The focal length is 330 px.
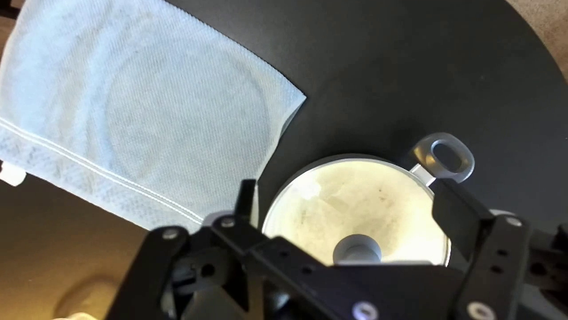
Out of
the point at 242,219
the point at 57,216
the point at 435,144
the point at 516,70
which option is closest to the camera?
the point at 242,219

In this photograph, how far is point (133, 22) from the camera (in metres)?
0.48

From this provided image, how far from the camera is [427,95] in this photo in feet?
1.59

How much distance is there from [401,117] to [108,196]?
48.6cm

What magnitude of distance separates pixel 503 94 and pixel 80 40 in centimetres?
63.2

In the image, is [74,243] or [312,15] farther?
[74,243]

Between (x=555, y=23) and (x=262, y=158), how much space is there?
2.201 ft

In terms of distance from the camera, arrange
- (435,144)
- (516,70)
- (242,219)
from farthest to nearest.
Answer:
1. (516,70)
2. (435,144)
3. (242,219)

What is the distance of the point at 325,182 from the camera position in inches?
20.24

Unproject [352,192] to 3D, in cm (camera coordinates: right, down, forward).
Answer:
(10.6, 4.9, 51.8)

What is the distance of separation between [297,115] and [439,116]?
0.699ft

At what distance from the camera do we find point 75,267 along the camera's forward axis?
576 mm

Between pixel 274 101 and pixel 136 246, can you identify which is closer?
pixel 274 101

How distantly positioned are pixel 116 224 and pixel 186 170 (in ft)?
0.53

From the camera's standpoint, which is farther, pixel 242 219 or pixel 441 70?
pixel 441 70

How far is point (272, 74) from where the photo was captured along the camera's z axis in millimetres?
486

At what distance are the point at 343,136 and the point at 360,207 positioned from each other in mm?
119

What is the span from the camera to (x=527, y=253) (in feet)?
0.31

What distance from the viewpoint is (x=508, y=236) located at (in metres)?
0.11

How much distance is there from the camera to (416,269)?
0.317 ft

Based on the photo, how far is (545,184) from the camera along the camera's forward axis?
507 mm

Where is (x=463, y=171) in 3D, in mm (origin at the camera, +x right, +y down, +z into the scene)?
(236, 14, 431)

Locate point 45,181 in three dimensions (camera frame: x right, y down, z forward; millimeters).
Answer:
(-398, 34, 541)
